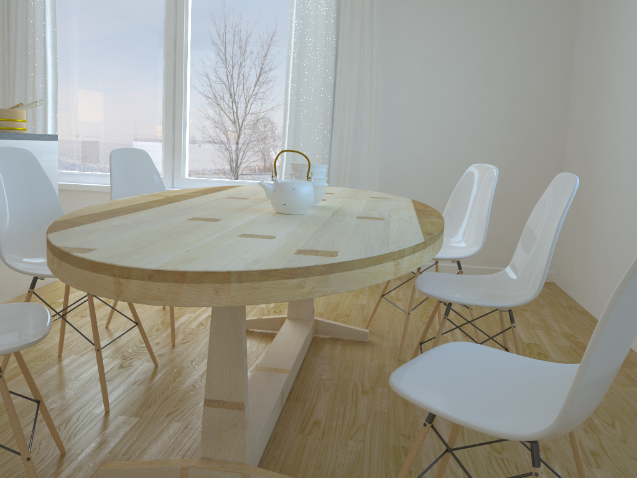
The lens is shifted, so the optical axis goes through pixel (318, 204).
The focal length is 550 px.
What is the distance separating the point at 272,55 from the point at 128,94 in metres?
1.27

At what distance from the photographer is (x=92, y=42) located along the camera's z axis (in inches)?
181

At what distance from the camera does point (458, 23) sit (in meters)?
4.10

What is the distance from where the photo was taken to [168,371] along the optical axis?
2279 mm

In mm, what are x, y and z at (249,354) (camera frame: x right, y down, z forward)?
(-315, 681, 2499)

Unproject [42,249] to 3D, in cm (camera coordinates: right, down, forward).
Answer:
(-108, 18, 216)

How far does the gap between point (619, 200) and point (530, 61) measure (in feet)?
4.70

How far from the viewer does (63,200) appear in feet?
15.3

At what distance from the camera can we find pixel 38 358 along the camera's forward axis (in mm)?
2355

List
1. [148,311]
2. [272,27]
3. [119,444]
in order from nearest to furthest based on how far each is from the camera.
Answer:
[119,444]
[148,311]
[272,27]

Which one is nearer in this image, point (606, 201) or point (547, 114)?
point (606, 201)

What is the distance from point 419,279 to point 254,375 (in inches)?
28.1

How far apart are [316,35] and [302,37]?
130 millimetres

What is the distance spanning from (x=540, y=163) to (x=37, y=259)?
3.43 meters

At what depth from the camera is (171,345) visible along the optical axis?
2.57 metres

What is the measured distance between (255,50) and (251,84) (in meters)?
0.28

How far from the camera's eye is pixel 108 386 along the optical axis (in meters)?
2.12

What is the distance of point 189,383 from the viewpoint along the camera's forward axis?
217cm

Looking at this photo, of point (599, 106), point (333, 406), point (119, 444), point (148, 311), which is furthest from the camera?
point (599, 106)

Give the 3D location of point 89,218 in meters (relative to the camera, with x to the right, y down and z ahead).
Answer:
(-0.63, 0.04, 1.53)

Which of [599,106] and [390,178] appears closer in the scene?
[599,106]

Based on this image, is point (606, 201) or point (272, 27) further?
point (272, 27)

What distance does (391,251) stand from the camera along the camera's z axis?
1.25 m
